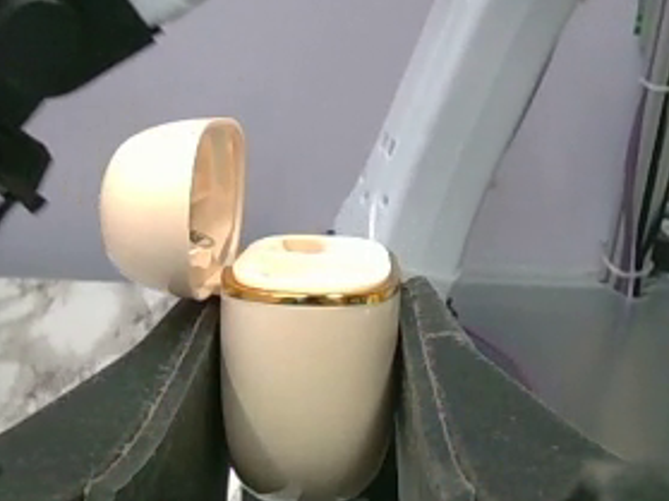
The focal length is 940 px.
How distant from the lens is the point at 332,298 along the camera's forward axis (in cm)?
12.0

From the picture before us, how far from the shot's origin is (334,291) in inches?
4.75

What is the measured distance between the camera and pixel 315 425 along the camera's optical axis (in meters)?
0.120

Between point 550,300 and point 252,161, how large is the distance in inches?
10.88

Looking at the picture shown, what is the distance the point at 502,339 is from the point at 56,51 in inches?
18.20

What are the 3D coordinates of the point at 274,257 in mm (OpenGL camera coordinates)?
(-8, -1, -131)

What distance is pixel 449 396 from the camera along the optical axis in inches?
3.80

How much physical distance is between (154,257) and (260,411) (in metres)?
0.023

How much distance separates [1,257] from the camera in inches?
31.86

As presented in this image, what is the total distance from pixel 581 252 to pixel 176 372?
2.525 ft

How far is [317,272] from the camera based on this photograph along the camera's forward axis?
0.127 meters

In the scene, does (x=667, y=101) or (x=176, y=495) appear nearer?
(x=176, y=495)

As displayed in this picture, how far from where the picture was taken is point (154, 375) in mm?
103

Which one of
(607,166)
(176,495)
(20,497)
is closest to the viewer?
(20,497)

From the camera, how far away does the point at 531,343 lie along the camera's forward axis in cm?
72.5

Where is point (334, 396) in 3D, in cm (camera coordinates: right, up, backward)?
(0.0, -1.8, -12.0)

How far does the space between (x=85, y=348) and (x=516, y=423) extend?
61.5cm

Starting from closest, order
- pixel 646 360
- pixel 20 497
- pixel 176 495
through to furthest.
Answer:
pixel 20 497, pixel 176 495, pixel 646 360

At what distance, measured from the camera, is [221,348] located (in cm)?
12.3

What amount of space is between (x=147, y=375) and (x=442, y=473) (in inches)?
1.51

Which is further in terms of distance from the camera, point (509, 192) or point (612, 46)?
point (509, 192)

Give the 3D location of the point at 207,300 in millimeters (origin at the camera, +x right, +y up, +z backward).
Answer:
(-17, -7, -130)

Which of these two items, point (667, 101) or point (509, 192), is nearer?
point (667, 101)
